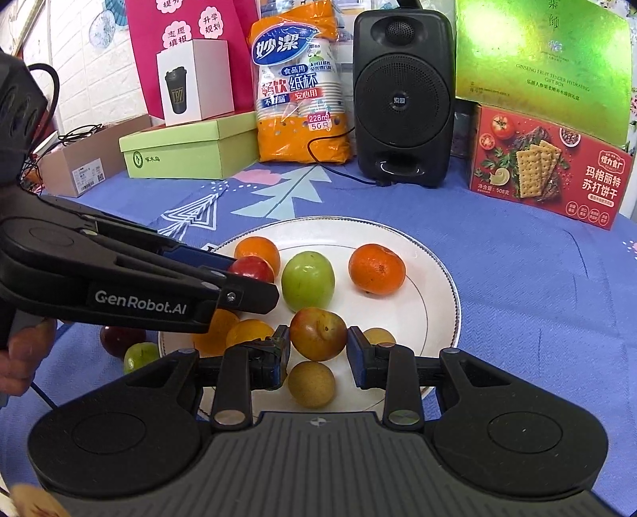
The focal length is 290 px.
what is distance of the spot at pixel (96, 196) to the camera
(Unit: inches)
17.7 in
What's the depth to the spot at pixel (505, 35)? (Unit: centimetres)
23.2 cm
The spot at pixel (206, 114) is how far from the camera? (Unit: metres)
0.422 m
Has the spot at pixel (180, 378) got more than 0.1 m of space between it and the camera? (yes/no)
no
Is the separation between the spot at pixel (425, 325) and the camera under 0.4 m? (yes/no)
yes
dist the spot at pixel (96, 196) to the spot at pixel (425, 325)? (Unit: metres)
0.591 m
